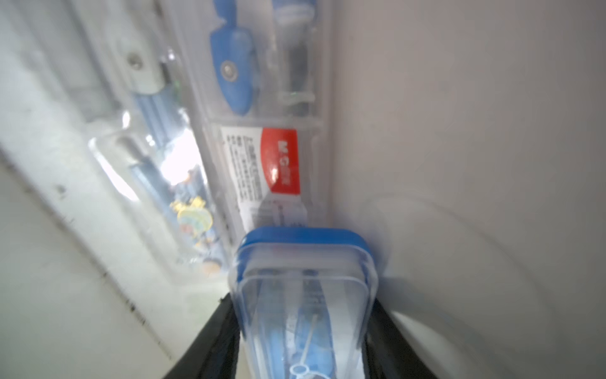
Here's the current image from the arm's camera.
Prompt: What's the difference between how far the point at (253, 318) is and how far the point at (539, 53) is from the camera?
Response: 33 mm.

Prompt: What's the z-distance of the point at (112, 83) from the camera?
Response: 67 mm.

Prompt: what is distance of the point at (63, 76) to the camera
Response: 67 mm.

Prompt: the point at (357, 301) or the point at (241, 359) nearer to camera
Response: The point at (357, 301).

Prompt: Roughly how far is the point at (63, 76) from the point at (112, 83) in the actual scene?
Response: 16 mm.

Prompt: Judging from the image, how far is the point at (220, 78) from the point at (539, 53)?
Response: 76 mm.

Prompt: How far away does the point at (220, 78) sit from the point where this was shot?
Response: 62 mm.

